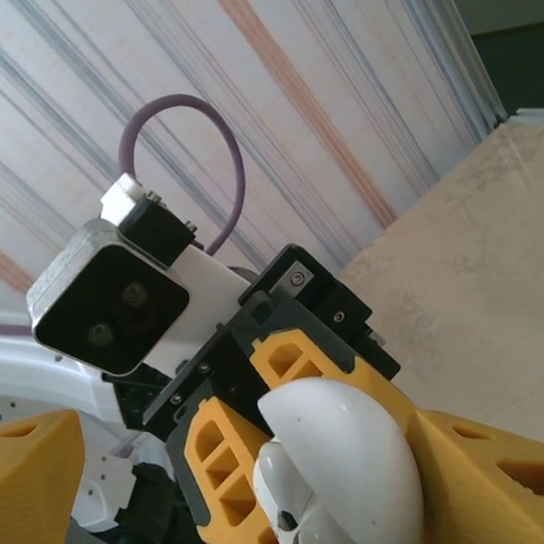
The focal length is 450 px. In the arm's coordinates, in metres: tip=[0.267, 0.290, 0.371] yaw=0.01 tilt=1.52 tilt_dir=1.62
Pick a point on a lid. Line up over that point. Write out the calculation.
Lid: at (345, 453)
Going straight down, the gripper lands at: (279, 462)
Error right in the picture ≈ 0.018 m
Error up in the picture ≈ -0.008 m, ignoring height (the point only appears above the landing spot because of the viewpoint)
Picture right, in the arm's axes = (cos(yaw), sin(yaw)) = (cos(0.01), sin(0.01)) = (1.000, 0.010)
Picture up, in the arm's axes = (-sin(yaw), cos(yaw)) = (-0.010, 1.000)
Move = error right * picture right + error up * picture up = 0.018 * (1.000, 0.010) + (-0.008) * (-0.010, 1.000) = (0.018, -0.008) m
New position = tip + move = (0.267, 0.290) + (0.018, -0.008) = (0.285, 0.282) m
Distance to move = sqrt(0.018^2 + (-0.008)^2) = 0.01970 m
Already lined up (within 0.02 m)? 0.01970 < 0.02, so yes
